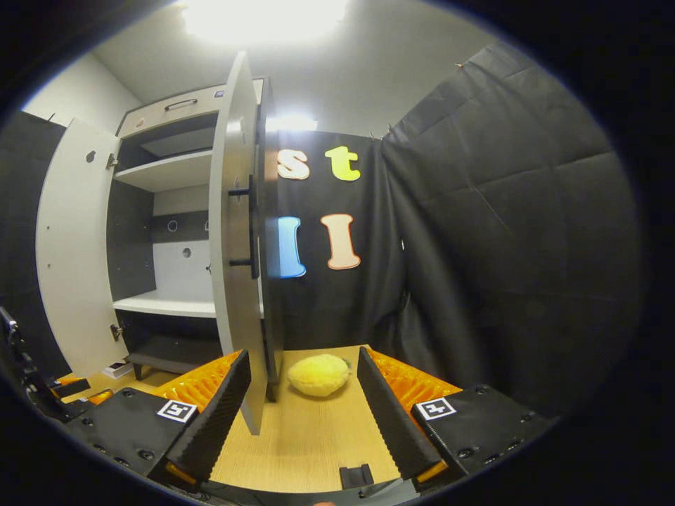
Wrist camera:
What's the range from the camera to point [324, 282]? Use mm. 1046mm.
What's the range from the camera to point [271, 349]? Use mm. 465mm.
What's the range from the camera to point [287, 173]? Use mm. 1069mm.
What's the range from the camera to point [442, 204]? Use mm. 823mm.
